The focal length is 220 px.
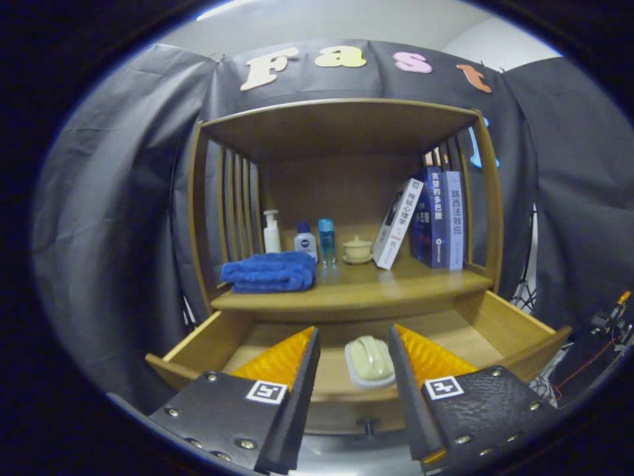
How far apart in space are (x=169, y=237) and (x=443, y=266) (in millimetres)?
937

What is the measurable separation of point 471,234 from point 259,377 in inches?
19.20

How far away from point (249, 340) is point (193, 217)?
0.32 m

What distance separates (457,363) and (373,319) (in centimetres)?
42.6

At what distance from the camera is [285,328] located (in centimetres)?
46.5

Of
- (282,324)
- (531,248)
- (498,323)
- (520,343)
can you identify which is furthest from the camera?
(531,248)

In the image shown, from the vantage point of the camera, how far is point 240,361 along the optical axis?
0.34m

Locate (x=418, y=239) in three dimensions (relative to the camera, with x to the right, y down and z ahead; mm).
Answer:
(282, 3, 558)

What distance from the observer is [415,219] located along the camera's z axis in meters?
0.57

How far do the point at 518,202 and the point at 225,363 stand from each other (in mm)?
1217

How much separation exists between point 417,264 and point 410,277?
11.9 cm

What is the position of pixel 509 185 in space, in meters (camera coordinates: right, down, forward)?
(0.809, -0.281, 0.628)

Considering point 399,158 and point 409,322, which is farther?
point 399,158

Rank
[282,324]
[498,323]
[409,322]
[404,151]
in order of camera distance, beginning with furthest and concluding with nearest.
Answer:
1. [404,151]
2. [282,324]
3. [409,322]
4. [498,323]

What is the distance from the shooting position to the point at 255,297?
1.279 feet

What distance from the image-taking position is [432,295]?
31.4 cm

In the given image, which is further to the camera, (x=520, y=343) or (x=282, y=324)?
(x=282, y=324)

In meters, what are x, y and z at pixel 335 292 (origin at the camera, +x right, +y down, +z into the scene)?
(0.033, 0.116, 0.389)

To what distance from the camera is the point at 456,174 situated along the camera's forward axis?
15.63 inches

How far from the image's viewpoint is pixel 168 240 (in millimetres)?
710

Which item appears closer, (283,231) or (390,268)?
(390,268)

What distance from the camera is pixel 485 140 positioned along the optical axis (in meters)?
0.28

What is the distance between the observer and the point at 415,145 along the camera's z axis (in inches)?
20.86
